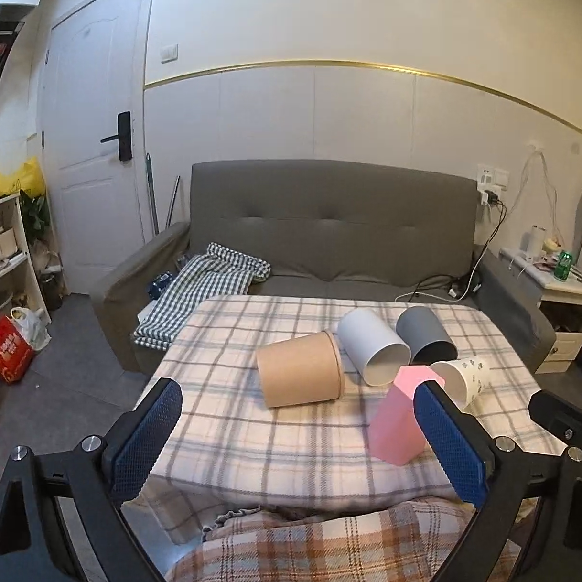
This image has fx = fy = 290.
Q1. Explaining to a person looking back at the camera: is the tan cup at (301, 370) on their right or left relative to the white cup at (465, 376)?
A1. Right

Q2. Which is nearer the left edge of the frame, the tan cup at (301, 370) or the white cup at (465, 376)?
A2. The tan cup

